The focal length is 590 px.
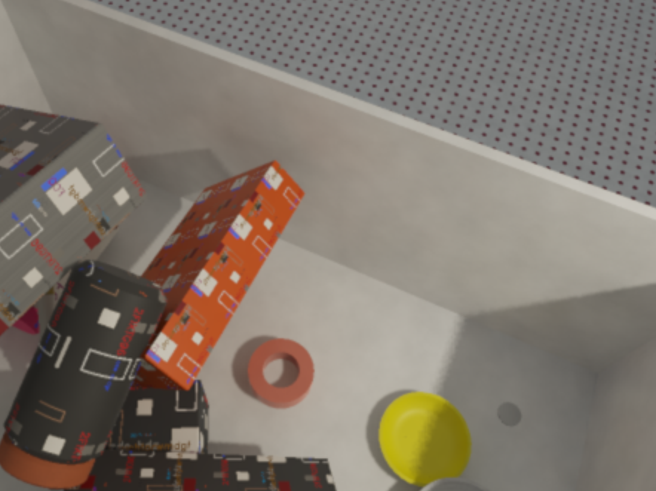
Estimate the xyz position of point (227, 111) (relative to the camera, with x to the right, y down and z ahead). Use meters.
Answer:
(-0.080, -0.106, 0.462)

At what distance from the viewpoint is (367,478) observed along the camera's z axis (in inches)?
19.31

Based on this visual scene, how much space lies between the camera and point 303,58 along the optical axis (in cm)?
203.4

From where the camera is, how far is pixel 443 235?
47.9cm

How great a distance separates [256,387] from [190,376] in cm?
14.0

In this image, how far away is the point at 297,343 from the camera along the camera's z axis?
0.523m

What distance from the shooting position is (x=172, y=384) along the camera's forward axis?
36.8 cm

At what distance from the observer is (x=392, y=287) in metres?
0.581

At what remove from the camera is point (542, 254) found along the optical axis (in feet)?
1.472

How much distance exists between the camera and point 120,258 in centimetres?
56.9

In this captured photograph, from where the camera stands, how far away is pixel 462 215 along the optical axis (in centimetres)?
45.0

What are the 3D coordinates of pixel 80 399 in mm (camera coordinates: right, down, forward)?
(-141, 88, 329)

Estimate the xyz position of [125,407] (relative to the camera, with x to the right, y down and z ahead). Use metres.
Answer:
(-0.149, 0.119, 0.427)

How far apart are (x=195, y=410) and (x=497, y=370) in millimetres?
280
